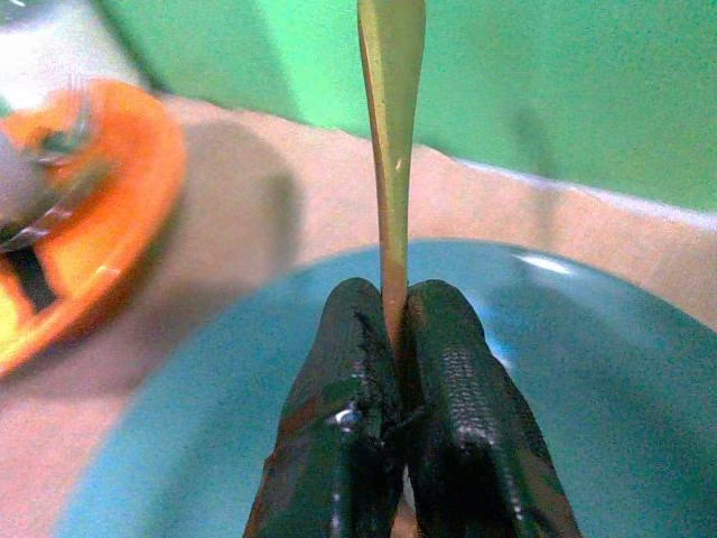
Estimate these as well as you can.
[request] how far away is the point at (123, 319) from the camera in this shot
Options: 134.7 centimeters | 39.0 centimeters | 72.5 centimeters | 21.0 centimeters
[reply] 21.0 centimeters
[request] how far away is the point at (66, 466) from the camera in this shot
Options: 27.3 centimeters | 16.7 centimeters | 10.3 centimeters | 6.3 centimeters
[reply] 16.7 centimeters
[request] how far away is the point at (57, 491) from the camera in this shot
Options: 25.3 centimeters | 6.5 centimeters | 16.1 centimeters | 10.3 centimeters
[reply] 16.1 centimeters
